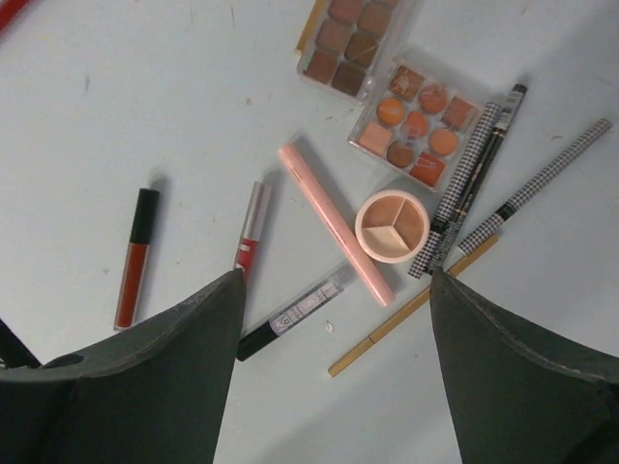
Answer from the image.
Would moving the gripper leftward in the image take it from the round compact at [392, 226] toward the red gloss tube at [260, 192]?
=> yes
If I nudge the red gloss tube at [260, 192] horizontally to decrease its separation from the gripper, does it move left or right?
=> right
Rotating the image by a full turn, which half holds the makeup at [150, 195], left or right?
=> left
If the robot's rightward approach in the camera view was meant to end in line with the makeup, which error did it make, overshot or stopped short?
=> overshot
